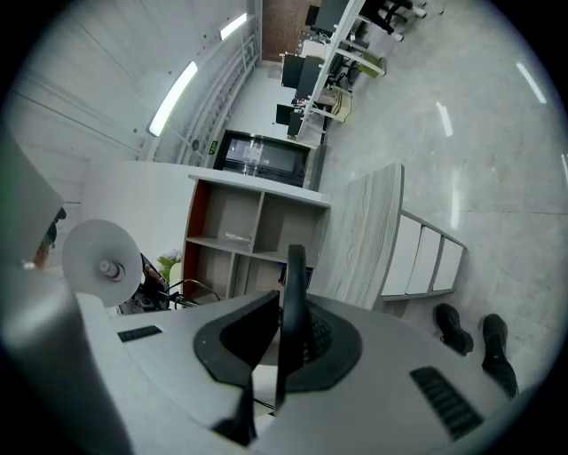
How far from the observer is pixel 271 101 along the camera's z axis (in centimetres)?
287.3

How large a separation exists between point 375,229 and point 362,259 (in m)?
0.07

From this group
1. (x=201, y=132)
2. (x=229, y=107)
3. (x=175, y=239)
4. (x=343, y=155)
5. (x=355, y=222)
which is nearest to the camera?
(x=355, y=222)

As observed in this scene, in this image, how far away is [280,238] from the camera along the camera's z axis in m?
0.64

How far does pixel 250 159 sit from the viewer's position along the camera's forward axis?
316.9cm

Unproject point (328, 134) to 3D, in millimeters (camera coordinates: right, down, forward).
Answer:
(1053, -2222, 2779)

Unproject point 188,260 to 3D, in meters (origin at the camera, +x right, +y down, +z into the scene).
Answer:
(-0.422, 0.148, 0.507)

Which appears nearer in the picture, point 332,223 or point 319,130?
point 332,223

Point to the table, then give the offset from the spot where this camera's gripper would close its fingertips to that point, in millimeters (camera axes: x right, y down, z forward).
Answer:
(373, 231), offset (202, -43, 160)

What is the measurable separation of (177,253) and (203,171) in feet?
1.46

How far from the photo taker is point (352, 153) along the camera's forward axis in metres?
1.72

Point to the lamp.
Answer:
[89,259]

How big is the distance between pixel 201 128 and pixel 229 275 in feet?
10.79

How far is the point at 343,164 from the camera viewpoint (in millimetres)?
1978

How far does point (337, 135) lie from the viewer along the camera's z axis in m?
2.30

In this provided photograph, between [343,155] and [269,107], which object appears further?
[269,107]

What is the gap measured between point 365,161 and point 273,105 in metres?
3.16

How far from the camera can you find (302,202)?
1.777 ft

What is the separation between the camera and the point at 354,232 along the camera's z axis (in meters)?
0.33
